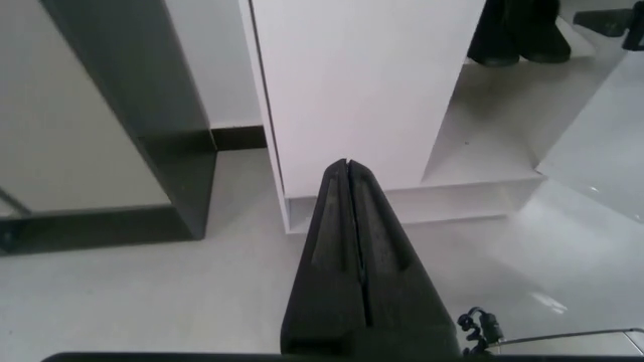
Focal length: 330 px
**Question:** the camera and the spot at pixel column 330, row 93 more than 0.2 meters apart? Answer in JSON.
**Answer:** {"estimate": true}

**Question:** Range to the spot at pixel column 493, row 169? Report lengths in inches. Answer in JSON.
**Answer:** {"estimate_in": 24}

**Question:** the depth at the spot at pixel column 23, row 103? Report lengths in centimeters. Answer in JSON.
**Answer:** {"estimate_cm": 38}

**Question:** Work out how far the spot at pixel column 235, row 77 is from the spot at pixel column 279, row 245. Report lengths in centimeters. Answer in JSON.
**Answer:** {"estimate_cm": 36}

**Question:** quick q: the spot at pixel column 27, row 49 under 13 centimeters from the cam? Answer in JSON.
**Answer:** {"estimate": false}

